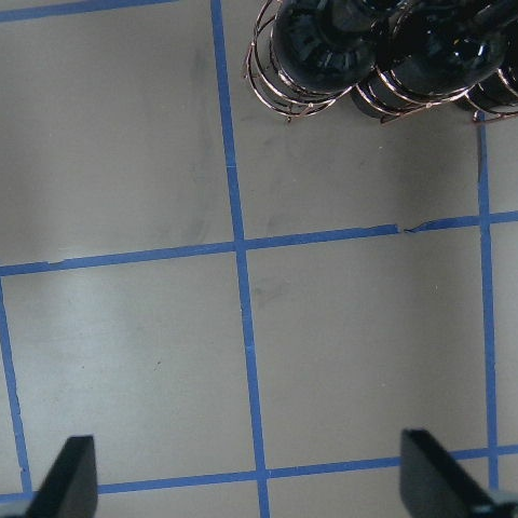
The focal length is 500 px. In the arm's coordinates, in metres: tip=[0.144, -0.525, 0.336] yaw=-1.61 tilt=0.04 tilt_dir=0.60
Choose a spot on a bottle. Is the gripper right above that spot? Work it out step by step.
Bottle: pixel (448, 43)
Where the gripper would land: (229, 297)
Offset right in the image ≈ 0.133 m
Offset up in the image ≈ 0.178 m
Image right, in the arm's axes = (cos(yaw), sin(yaw)) = (cos(-1.61), sin(-1.61)) = (-0.039, -0.999)
Image up, in the arm's axes = (-sin(yaw), cos(yaw)) = (0.999, -0.039)
Move = offset right × image right + offset up × image up = 0.133 × (-0.039, -0.999) + 0.178 × (0.999, -0.039) = (0.173, -0.140) m
New position = tip + move = (0.144, -0.525) + (0.173, -0.140) = (0.317, -0.665) m
Length of the move = √(0.173² + (-0.140)²) = 0.223 m
Lined up (within 0.02 m)? 0.223 ≥ 0.02, so no
